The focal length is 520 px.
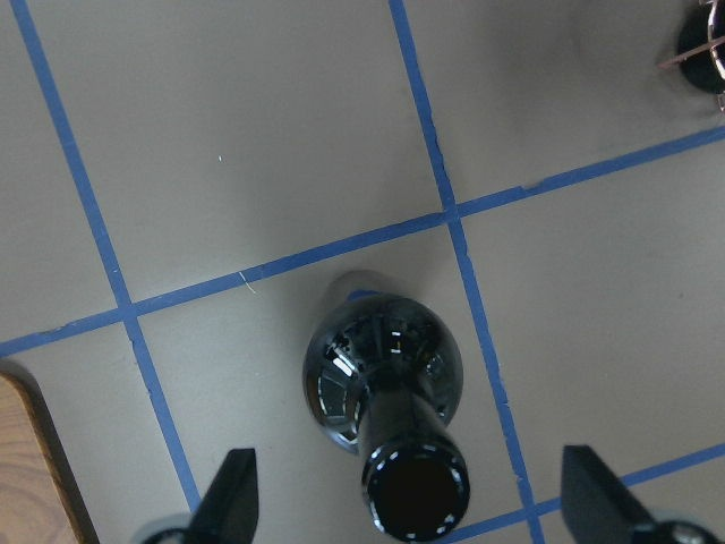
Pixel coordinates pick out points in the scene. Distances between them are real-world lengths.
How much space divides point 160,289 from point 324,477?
183mm

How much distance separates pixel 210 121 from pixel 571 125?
25.3 centimetres

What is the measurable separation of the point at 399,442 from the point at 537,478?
308 mm

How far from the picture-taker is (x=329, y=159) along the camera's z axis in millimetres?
365

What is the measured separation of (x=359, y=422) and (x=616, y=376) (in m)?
0.27

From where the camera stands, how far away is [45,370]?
1.216 feet

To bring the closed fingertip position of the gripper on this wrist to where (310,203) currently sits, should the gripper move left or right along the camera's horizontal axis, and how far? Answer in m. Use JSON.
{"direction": "left", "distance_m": 0.052}

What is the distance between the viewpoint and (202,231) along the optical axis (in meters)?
0.37

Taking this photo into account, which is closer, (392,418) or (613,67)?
(392,418)

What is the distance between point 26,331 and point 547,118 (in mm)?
397

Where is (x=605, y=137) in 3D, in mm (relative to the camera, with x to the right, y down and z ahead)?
(170, -95, 375)

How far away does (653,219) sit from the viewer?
15.10 inches

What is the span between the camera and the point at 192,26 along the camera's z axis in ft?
1.15

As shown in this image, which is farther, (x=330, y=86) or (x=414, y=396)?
(x=330, y=86)

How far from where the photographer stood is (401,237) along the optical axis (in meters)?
0.37

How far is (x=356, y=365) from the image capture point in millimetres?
214

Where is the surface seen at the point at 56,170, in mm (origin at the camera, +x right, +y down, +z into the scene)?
(-212, -68, 356)

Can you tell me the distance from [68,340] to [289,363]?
156 mm

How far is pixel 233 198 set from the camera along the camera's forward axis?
36.5cm

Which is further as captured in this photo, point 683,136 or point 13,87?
point 683,136

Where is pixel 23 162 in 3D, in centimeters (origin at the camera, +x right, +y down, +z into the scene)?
(-23.4, -7.4, 35.4)

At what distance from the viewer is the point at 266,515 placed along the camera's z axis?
15.44 inches

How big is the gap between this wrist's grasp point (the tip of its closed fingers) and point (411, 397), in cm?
2.4

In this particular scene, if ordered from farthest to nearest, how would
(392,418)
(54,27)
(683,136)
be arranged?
(683,136) → (54,27) → (392,418)

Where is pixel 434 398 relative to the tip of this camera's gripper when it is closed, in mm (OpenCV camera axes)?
(15, -7, 51)

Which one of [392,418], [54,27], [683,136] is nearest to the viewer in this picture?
[392,418]

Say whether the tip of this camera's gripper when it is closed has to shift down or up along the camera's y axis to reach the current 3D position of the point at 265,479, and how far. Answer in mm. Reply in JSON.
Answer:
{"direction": "down", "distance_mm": 97}
